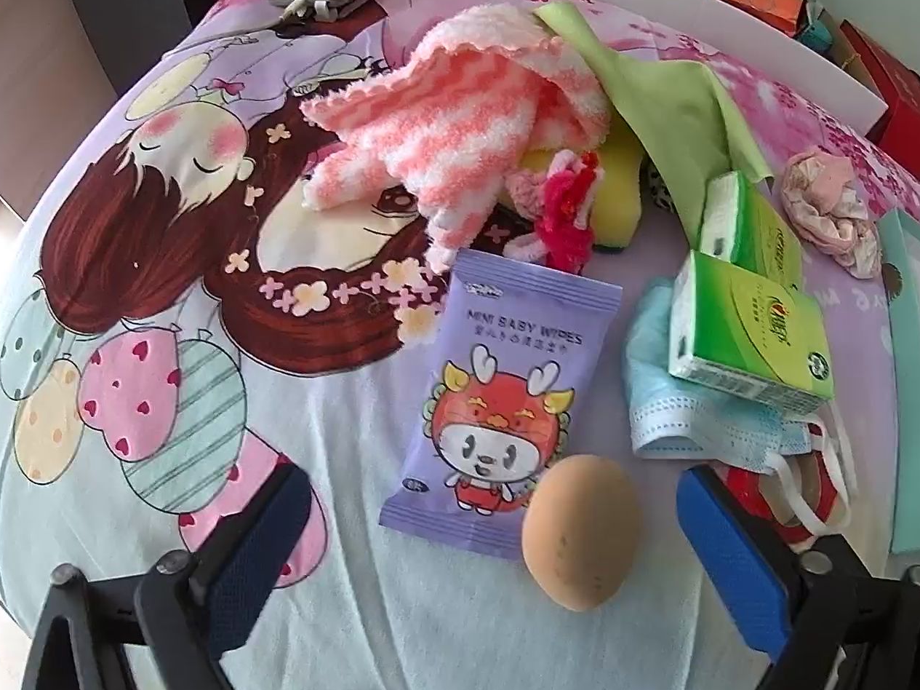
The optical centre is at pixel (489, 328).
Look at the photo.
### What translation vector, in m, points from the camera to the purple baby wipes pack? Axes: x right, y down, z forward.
(0.011, -0.004, 0.154)

